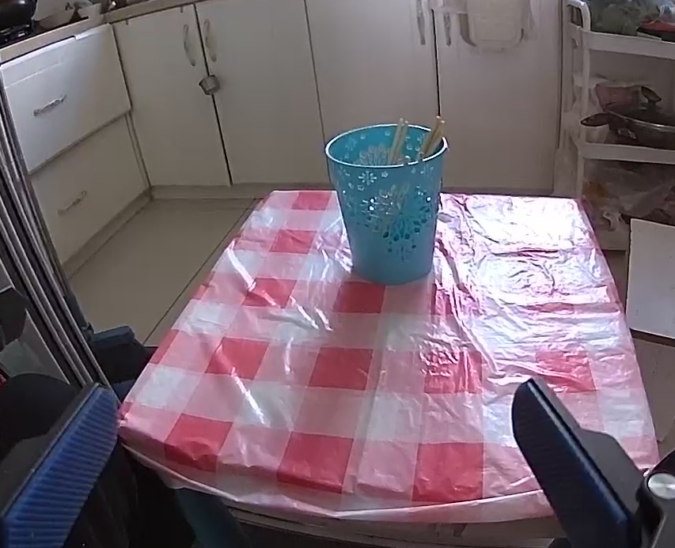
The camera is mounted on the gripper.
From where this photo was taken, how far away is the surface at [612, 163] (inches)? Roughly 45.7 inches.
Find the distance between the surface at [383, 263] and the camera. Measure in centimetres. 56.3 centimetres from the camera.
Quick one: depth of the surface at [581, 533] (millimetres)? 80 millimetres, roughly.
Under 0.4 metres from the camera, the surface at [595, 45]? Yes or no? no
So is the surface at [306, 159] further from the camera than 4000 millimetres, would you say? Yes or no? no
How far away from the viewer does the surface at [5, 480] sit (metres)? Around 0.069 metres.
